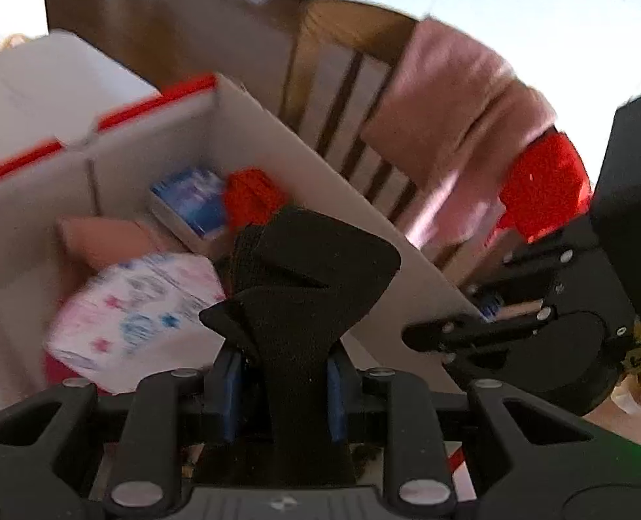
[request] Quick one: depth of the cardboard box at x=12, y=249? Answer in a sentence.
[reply] Measured from the camera, the cardboard box at x=12, y=249 is 28.0 cm away.
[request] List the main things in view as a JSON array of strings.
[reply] ["black gripper", "black cloth item", "white box with red edges", "white patterned fabric item", "small blue and white box", "red fabric items", "pink cloth", "wooden chair", "second black gripper"]
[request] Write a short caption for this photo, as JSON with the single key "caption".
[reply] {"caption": "A robot gripper holds a black cloth item over an open white box of assorted things, beside a wooden chair"}
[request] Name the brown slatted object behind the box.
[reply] a wooden chair
[request] In terms of distance to the camera, which is greater: the black cloth at x=307, y=281 or point x=507, y=174? Answer in a sentence.
[reply] Depth comparison of the black cloth at x=307, y=281 and point x=507, y=174: the farther is point x=507, y=174.
